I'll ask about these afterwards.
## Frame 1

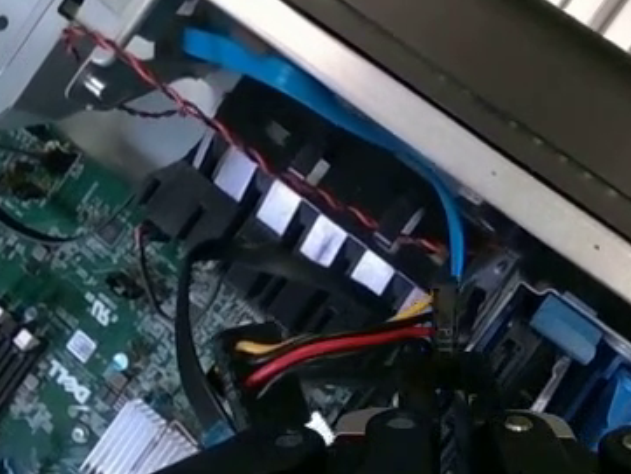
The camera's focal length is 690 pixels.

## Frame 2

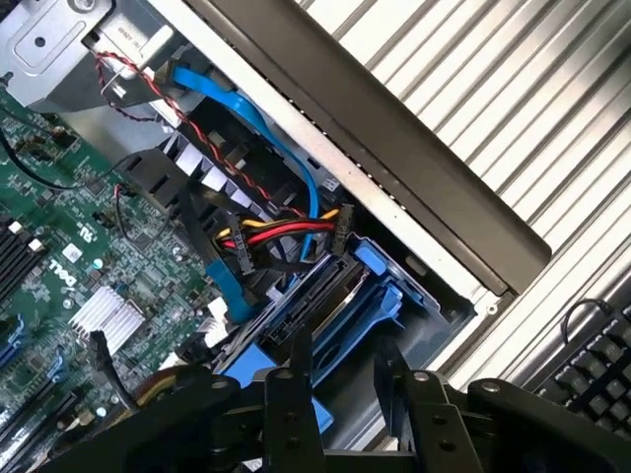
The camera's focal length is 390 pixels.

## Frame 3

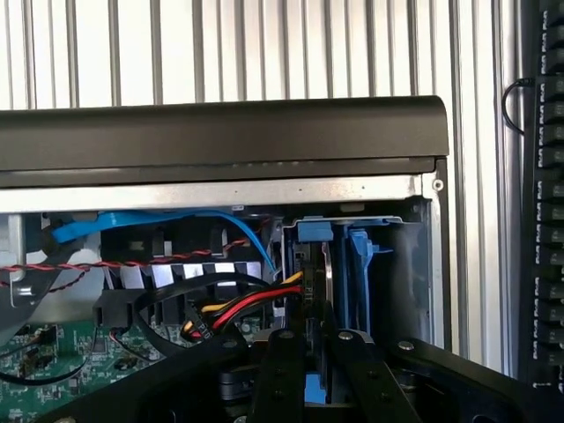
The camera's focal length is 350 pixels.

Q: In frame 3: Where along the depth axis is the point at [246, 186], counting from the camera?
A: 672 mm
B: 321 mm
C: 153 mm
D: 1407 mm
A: C
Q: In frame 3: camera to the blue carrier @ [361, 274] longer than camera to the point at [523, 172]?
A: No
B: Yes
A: A
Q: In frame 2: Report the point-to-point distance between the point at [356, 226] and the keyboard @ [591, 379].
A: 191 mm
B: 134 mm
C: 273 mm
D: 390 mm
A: C
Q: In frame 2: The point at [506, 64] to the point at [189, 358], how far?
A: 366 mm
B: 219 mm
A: A
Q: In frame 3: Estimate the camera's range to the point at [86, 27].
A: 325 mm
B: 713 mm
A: A
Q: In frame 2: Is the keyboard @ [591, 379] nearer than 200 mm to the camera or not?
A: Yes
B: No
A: B
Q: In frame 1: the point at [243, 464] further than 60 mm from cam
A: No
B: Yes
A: B
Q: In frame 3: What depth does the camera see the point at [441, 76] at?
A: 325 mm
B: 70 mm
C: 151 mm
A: A
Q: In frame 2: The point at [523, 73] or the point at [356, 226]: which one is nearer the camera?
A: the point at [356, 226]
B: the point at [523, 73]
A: A
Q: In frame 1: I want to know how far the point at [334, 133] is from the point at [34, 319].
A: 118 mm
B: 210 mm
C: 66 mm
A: B
